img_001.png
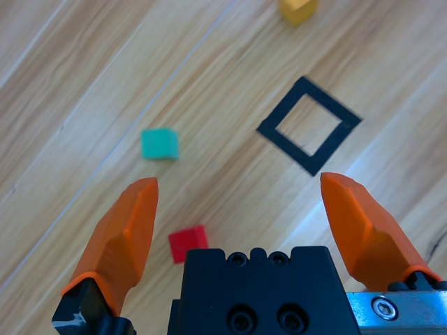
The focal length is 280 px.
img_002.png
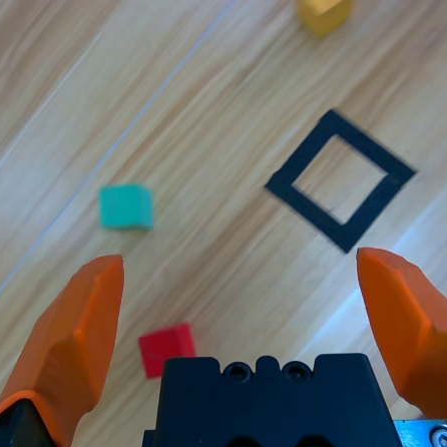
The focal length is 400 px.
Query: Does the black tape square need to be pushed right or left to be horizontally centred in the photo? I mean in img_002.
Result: left
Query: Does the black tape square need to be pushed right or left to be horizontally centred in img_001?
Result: left
